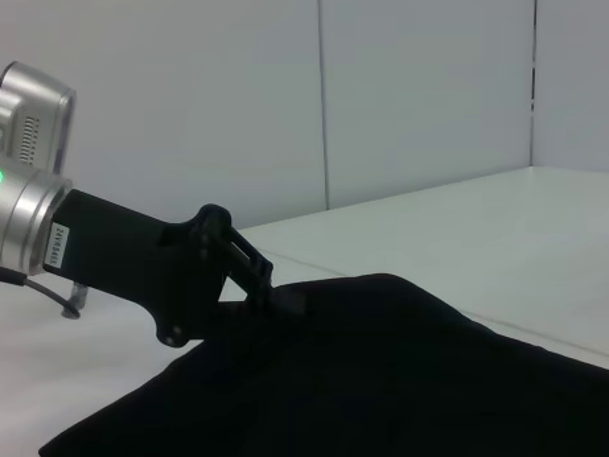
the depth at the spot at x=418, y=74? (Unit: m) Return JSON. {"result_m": 1.103}
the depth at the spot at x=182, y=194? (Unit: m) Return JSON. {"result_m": 0.932}
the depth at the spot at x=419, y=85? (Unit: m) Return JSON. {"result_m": 1.108}
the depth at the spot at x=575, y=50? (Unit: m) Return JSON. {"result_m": 1.178}
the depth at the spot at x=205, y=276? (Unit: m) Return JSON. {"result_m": 0.449}
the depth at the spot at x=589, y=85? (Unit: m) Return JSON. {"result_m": 1.171}
